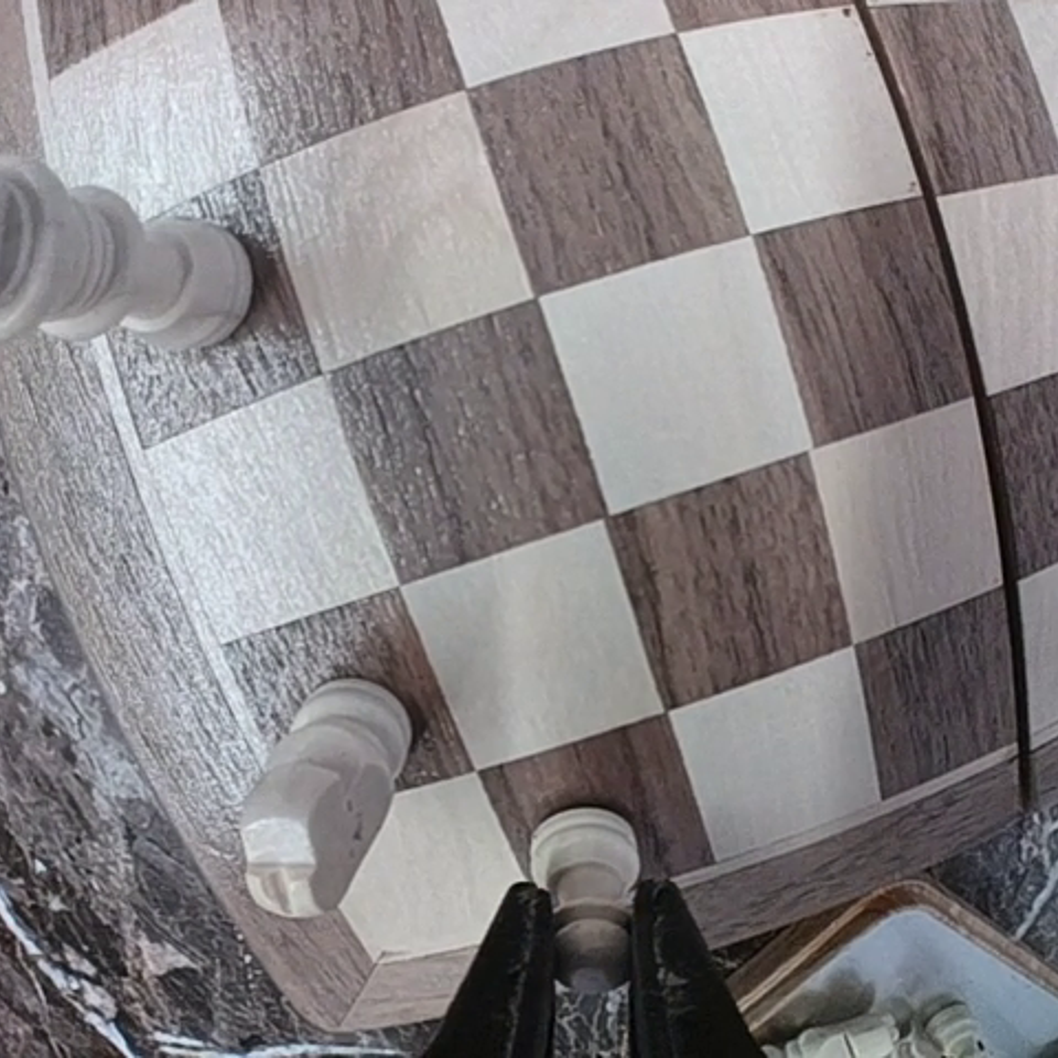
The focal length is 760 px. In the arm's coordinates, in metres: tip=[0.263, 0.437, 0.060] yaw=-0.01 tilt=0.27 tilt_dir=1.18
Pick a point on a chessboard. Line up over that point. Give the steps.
Chessboard: pixel (719, 402)
Where the gripper would land: (578, 837)
Offset right in the picture ≈ 0.019 m
Offset up in the picture ≈ 0.066 m
Picture right, in the arm's axes = (cos(yaw), sin(yaw)) = (cos(-0.01), sin(-0.01)) = (1.000, -0.010)
Picture up, in the arm's axes = (-sin(yaw), cos(yaw)) = (0.010, 1.000)
Move = offset right × picture right + offset up × picture up = 0.019 × (1.000, -0.010) + 0.066 × (0.010, 1.000) = (0.020, 0.066) m
New position = tip + move = (0.263, 0.437) + (0.020, 0.066) = (0.283, 0.503) m
Distance to move = √(0.020² + 0.066²) = 0.069 m
Lined up already (within 0.02 m)? 0.069 ≥ 0.02, so no
